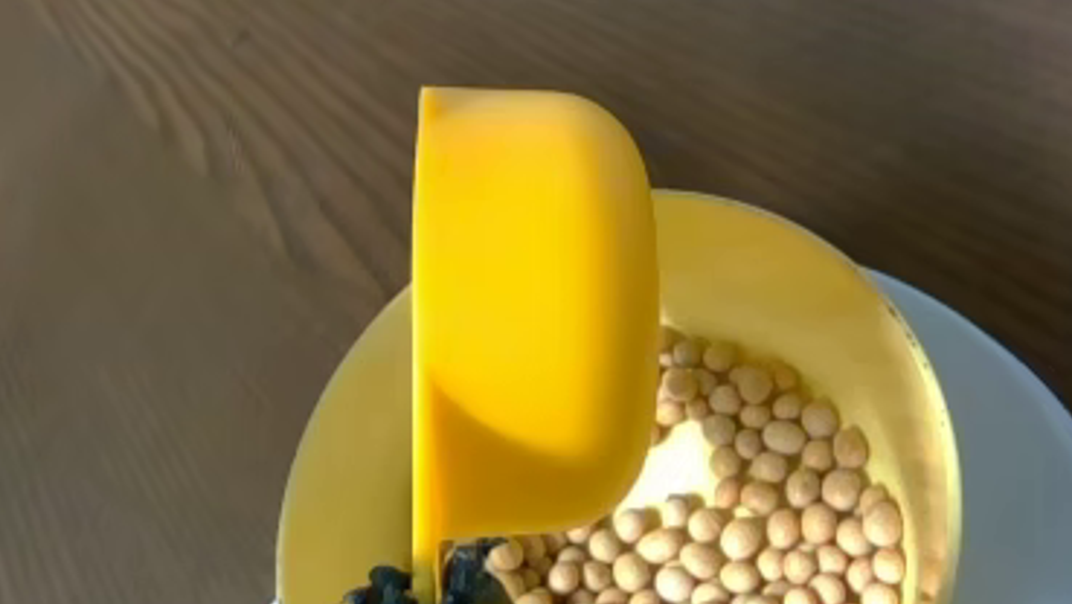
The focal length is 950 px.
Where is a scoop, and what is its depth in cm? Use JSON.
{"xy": [533, 283], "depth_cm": 10.7}
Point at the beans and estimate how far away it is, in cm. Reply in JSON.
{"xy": [759, 576], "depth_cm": 17.2}
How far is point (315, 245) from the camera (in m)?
0.352
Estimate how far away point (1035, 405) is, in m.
0.170
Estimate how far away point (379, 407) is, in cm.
20.2
